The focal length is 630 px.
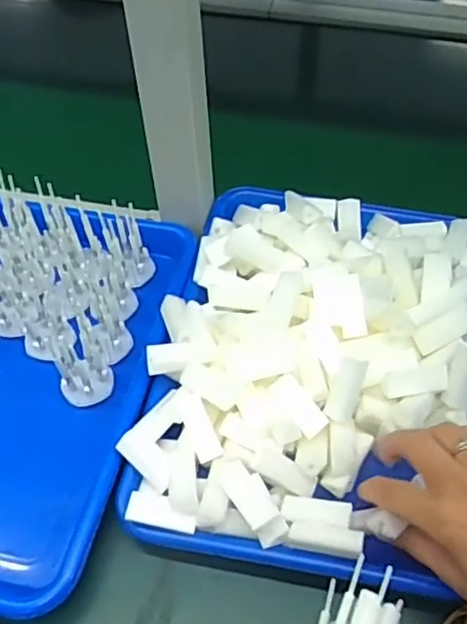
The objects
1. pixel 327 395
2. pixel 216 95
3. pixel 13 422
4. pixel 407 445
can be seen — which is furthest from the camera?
pixel 216 95

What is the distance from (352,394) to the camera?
43.1 centimetres

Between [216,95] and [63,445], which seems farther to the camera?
[216,95]

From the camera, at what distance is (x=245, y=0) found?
92.5 centimetres

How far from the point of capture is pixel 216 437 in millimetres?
430

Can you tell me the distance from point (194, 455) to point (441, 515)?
6.57 inches

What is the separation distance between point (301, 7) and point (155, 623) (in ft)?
4.249

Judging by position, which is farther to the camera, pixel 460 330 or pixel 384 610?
pixel 460 330

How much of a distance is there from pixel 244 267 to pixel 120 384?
0.137 m

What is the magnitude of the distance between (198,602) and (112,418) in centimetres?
14.4

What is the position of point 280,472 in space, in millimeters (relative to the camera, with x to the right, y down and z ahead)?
(32, 107, 419)

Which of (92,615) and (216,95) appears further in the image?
(216,95)

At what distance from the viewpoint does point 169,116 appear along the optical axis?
48.1 cm

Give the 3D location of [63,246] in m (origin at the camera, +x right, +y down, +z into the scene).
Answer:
(-0.146, -0.056, 0.553)

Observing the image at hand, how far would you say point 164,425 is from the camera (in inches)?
17.60

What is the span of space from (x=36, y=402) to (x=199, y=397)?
5.61 inches

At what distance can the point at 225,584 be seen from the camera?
41.0 cm

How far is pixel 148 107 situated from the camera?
0.482 meters

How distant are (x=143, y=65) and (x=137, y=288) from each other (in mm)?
185

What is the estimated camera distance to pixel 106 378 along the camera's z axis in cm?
48.8

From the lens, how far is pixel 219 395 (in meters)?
0.438

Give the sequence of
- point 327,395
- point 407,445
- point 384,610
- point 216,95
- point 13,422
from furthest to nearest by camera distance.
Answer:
1. point 216,95
2. point 13,422
3. point 327,395
4. point 407,445
5. point 384,610

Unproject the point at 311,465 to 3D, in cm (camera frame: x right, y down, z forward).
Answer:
(5.1, 10.1, 41.2)
